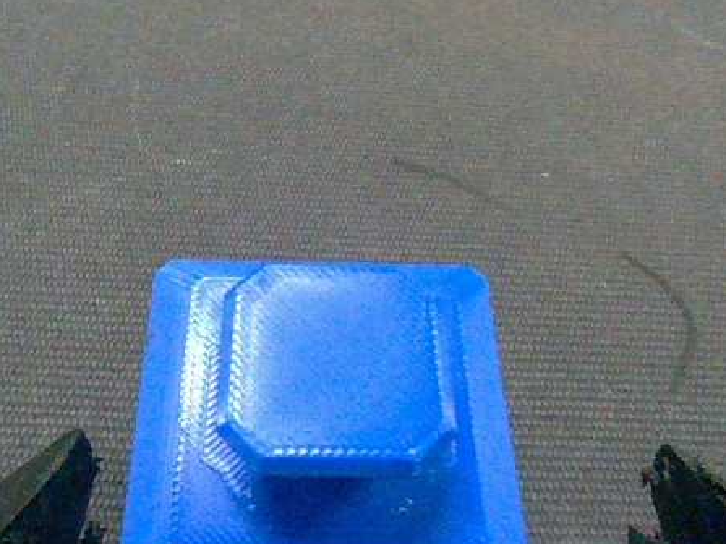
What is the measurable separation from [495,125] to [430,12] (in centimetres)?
6.1

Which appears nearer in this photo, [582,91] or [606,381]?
[606,381]

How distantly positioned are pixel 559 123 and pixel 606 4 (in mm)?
76

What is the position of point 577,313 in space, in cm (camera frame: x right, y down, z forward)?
(5.4, 1.1, 17.0)

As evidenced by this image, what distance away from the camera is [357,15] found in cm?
23.7

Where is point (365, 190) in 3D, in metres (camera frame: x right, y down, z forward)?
(0.000, -0.023, 0.186)

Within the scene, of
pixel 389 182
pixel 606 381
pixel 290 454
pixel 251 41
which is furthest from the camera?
pixel 251 41

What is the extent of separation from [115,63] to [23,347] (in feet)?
0.337

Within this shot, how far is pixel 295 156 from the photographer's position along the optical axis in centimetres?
19.1

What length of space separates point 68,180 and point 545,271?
131mm

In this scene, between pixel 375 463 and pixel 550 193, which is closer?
pixel 375 463

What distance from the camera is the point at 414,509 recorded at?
0.237 feet

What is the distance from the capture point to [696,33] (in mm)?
253

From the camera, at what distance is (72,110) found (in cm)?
19.4

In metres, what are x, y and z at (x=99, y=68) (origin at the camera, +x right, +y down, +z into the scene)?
(-0.083, -0.064, 0.205)

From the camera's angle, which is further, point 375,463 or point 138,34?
point 138,34

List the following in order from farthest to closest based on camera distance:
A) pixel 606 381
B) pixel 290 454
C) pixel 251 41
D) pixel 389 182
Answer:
1. pixel 251 41
2. pixel 389 182
3. pixel 606 381
4. pixel 290 454

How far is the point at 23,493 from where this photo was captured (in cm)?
7.4

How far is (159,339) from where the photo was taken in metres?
0.086

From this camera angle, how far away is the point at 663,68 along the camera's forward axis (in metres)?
0.237

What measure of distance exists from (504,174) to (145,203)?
10.3cm

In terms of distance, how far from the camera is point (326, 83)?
21.2cm
